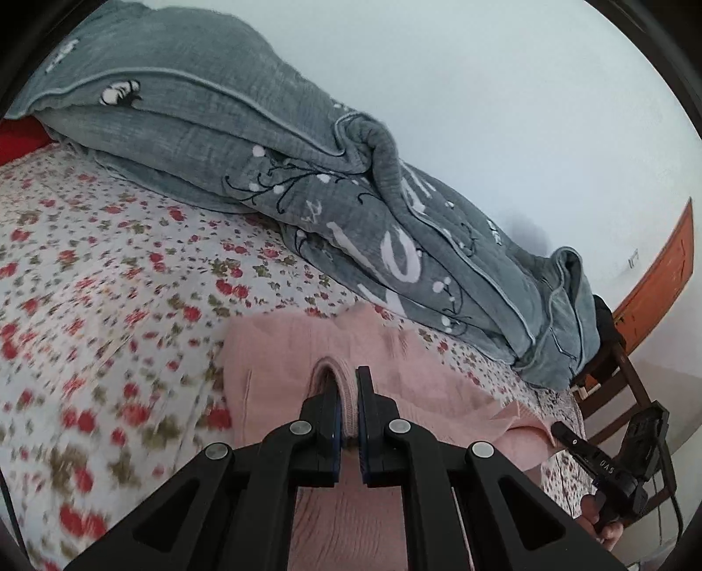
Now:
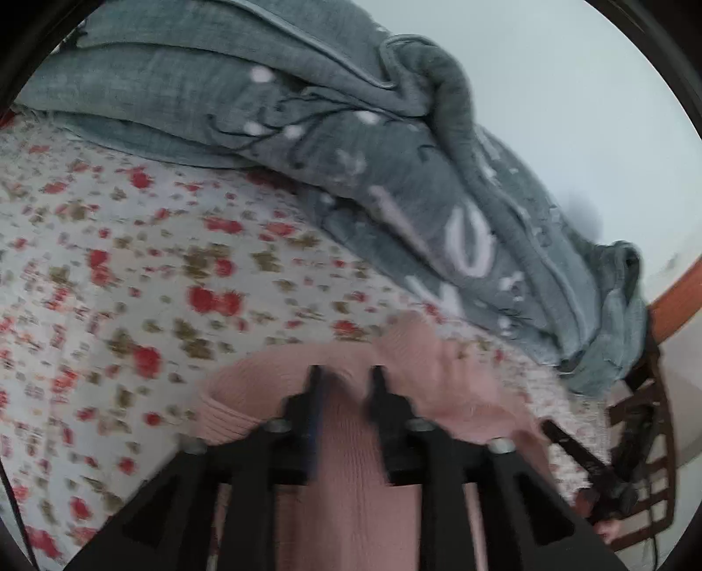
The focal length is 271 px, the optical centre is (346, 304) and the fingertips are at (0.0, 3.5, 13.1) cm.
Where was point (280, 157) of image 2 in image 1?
[270, 206]
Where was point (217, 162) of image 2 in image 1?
[227, 208]
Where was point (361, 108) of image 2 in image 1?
[320, 172]
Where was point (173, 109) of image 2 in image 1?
[202, 169]
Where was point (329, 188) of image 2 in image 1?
[301, 226]
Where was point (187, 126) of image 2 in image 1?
[211, 182]
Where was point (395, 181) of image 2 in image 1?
[342, 218]
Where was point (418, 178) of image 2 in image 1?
[357, 215]
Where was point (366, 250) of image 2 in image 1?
[328, 268]
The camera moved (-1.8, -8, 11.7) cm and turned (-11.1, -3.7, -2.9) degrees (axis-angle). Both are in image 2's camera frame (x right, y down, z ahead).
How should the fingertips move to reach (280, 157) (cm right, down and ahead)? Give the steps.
Match in image 1: (270, 206)
Lens distortion: too large to triangulate
Estimated depth ≈ 20.9 cm
Right of the camera ≈ -5.9 cm
Down from the camera ≈ -13.0 cm
From the fingertips = (right, down, depth) − fingertips = (-5.9, -13.0, 20.9) − (0.0, 3.5, 13.1) = (-5.9, -16.5, 7.8) cm
Is that point where the fingertips would close? no
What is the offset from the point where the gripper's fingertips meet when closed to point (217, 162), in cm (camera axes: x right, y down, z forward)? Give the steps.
Match in image 1: (227, 208)
Lens distortion: too large to triangulate
Estimated depth ≈ 23.0 cm
Right of the camera ≈ -13.4 cm
Down from the camera ≈ -14.8 cm
From the fingertips = (right, down, depth) − fingertips = (-13.4, -14.8, 23.0) − (0.0, 3.5, 13.1) = (-13.4, -18.3, 9.9) cm
Is that point where the fingertips would close? no
